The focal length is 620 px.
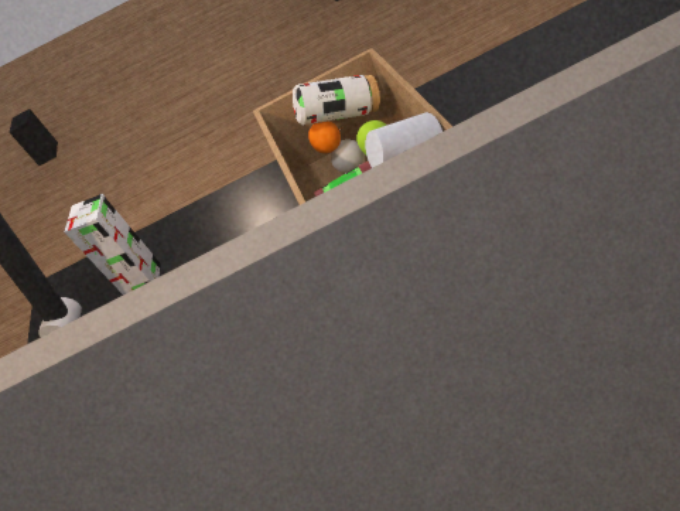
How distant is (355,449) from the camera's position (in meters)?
0.366

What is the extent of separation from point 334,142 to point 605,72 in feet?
2.956

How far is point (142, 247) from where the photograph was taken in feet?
3.878

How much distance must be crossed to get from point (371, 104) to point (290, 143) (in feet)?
0.657

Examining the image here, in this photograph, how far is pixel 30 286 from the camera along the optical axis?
0.974m

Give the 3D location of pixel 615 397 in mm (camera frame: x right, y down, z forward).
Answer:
(181, 92, 422)

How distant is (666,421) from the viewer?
18.48 inches

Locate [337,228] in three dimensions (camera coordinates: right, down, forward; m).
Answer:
(-0.001, -0.011, 0.255)

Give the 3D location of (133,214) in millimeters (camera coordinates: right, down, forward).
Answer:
(-908, -182, 2683)

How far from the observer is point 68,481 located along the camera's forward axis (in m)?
0.305

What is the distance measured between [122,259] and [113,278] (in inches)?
2.03

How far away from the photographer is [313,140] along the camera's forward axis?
3.733 ft

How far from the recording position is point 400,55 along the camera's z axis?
2.771 metres

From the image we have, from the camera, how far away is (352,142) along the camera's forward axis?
1173 millimetres

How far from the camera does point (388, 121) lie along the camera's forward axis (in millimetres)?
1273

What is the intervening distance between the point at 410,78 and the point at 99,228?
6.106 ft
